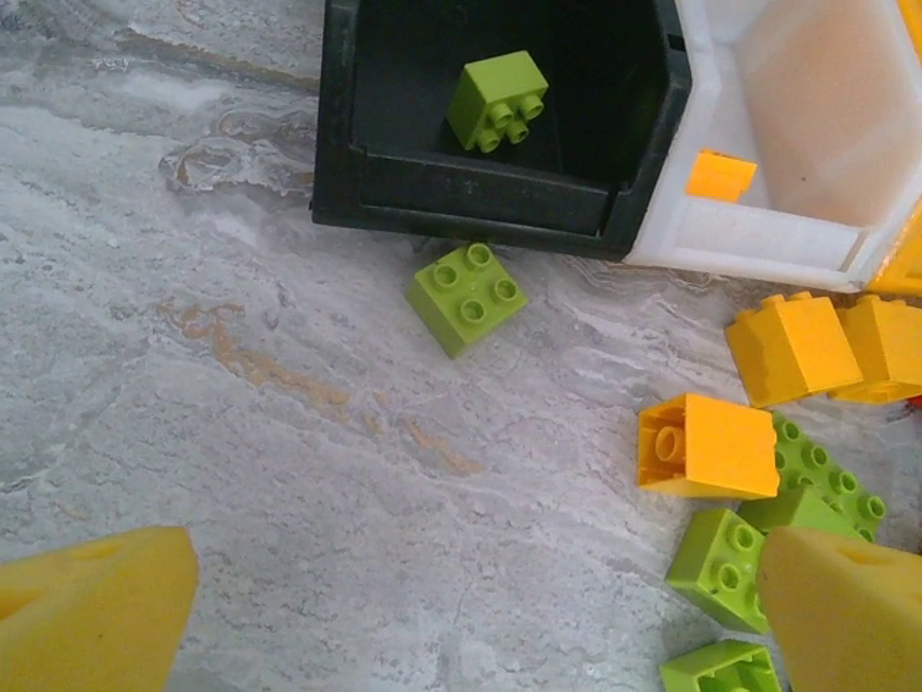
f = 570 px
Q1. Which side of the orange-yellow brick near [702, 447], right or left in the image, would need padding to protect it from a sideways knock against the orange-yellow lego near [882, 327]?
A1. right

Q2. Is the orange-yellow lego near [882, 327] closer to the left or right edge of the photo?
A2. right

